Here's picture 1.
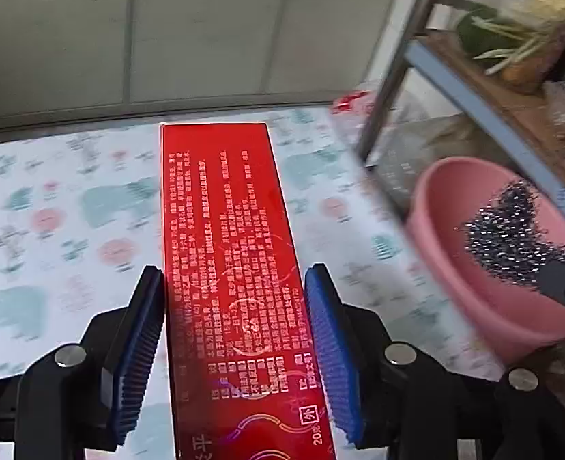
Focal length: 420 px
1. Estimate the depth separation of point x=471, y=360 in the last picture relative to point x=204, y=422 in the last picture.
I'd say 17.5 centimetres.
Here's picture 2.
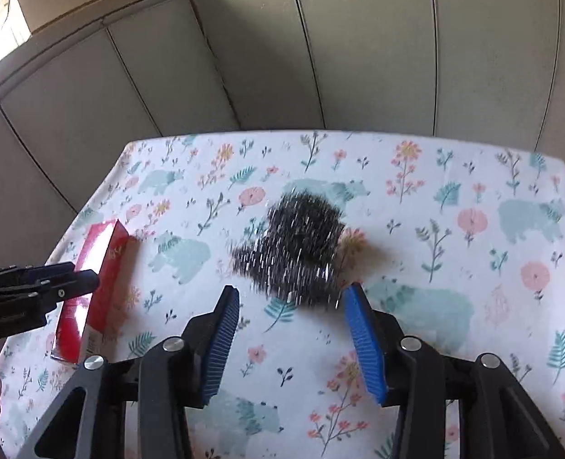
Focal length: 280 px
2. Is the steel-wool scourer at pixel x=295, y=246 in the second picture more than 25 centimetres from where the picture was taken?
no
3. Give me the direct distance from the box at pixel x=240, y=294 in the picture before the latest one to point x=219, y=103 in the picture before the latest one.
Roughly 110.3 centimetres.
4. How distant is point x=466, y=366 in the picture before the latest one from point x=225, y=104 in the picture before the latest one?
Straight line: 103.6 centimetres.
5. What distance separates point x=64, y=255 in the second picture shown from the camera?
Approximately 25.8 centimetres.
